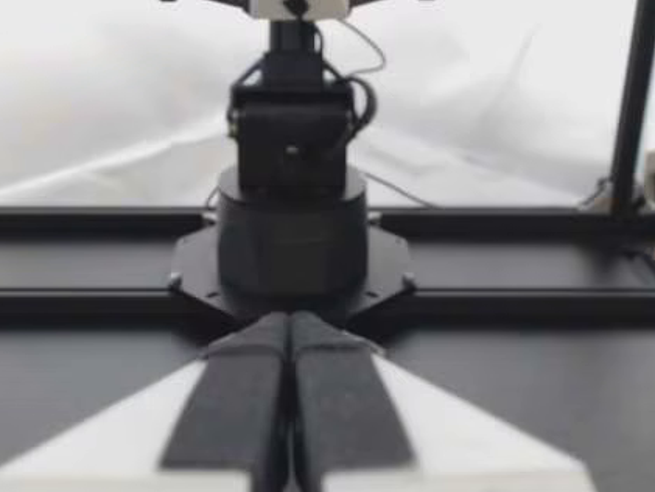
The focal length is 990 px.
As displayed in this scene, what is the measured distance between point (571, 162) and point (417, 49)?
0.703 feet

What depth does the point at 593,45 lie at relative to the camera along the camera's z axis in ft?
3.536

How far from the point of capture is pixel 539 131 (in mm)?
1099

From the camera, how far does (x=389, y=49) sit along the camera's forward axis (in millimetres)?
1131

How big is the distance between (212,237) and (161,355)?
0.165 m

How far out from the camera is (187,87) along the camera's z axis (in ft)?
3.740

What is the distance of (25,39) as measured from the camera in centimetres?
106.6

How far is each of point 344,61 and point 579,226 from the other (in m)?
0.336

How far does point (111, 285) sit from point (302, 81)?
0.270m

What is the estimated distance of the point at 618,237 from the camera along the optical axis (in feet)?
3.130

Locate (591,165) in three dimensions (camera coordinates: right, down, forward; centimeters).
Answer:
(27.8, -8.4, 105.7)

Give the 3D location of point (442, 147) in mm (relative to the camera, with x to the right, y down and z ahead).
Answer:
(131, -113, 1143)

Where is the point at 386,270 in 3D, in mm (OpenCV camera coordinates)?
(49, 20, 832)

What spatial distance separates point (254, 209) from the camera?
0.757 metres

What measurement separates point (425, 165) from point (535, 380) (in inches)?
17.53

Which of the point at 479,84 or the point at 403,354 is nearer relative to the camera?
the point at 403,354

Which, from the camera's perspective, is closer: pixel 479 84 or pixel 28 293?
pixel 28 293

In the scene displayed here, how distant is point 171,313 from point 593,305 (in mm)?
344

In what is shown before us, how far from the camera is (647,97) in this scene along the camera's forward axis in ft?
3.138

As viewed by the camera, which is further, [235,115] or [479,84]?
[479,84]

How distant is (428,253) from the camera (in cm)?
92.3
